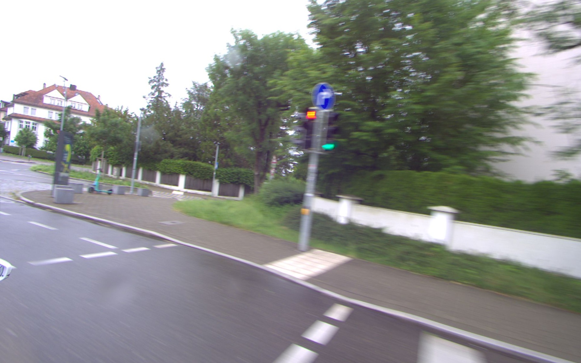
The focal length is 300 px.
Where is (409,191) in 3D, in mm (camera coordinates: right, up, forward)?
(3096, -39, 7880)

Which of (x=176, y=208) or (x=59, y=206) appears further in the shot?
(x=176, y=208)

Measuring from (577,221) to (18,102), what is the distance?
89394mm

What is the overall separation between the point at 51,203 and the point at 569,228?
13682 mm

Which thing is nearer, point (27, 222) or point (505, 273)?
point (505, 273)

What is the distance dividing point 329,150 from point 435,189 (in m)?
2.94

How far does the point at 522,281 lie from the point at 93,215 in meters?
10.3

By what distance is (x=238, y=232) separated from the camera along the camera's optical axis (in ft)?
27.2

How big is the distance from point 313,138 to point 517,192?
464 cm

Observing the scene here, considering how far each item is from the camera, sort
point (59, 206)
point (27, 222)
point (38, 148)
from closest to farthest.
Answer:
point (27, 222), point (59, 206), point (38, 148)

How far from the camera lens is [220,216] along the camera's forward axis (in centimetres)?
957

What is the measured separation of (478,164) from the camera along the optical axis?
8001 mm

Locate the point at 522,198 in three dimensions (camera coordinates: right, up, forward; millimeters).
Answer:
(5052, -197, 6540)

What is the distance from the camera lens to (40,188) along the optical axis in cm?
1479

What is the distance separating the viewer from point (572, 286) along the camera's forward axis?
529 centimetres

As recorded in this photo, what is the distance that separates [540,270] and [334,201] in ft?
17.1

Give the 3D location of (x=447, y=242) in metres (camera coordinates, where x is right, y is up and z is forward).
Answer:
(3.55, -1.16, 6.83)

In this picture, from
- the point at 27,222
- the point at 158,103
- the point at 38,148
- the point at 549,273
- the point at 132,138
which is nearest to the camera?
the point at 549,273

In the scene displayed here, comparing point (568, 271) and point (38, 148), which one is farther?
point (38, 148)

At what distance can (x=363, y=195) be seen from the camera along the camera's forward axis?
8.92m

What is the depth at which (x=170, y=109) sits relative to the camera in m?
31.1

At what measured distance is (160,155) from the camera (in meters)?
29.3

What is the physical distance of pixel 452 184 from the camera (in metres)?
7.33
